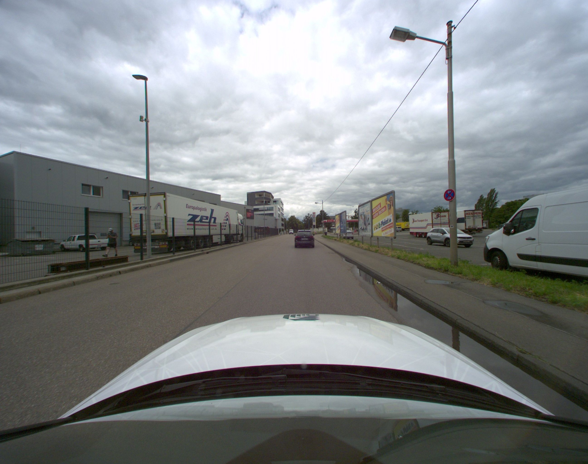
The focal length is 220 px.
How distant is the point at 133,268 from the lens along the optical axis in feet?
28.8

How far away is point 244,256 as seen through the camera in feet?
44.5

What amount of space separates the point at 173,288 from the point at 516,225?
1033cm

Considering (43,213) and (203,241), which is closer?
(203,241)

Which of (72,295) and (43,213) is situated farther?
(43,213)

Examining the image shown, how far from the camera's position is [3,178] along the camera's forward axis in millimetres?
22482

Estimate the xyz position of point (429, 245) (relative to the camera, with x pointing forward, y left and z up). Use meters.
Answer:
(18.78, -11.20, -1.25)

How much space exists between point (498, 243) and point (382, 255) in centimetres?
487

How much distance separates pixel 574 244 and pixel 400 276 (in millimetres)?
3987

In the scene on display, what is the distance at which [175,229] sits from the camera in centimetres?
1509

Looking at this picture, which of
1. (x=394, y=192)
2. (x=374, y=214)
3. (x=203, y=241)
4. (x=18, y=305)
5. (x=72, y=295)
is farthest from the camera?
(x=203, y=241)

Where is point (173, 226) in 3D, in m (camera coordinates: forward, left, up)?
(12.38, 7.02, 0.24)

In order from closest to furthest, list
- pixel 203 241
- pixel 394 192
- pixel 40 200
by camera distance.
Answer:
pixel 394 192 → pixel 203 241 → pixel 40 200

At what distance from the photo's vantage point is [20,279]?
6.41 metres

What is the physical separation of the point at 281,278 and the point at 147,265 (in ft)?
21.1

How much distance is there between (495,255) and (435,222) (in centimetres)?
2913

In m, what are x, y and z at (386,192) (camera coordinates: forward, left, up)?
(13.47, -5.43, 2.33)

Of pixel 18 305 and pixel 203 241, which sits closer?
pixel 18 305

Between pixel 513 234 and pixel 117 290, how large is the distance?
1170 centimetres

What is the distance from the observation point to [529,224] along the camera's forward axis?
6.53 m

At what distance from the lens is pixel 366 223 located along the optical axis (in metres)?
17.8

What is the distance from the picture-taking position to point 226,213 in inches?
956

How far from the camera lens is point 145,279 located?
7.11m
